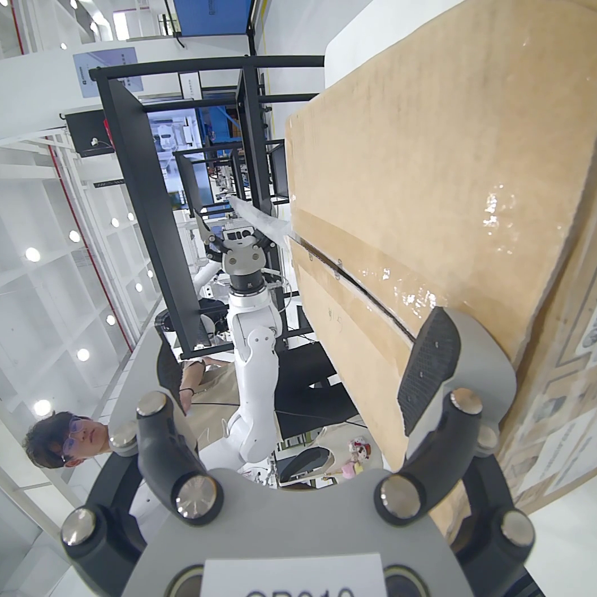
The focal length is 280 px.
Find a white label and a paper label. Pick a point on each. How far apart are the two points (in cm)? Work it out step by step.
White label: pixel (338, 575), depth ≈ 4.8 cm
Paper label: pixel (559, 444), depth ≈ 11.0 cm
Gap in the image plane ≈ 10.3 cm
Depth gap = 11.0 − 4.8 = 6.2 cm
Straight-line distance = √(gap in the image plane² + depth gap²) = √(10.3² + 6.2²) = 12.0 cm
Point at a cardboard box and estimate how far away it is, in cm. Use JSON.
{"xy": [487, 181], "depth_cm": 7.6}
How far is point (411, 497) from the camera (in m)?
0.056
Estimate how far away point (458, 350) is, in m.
0.080
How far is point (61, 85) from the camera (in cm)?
249.8
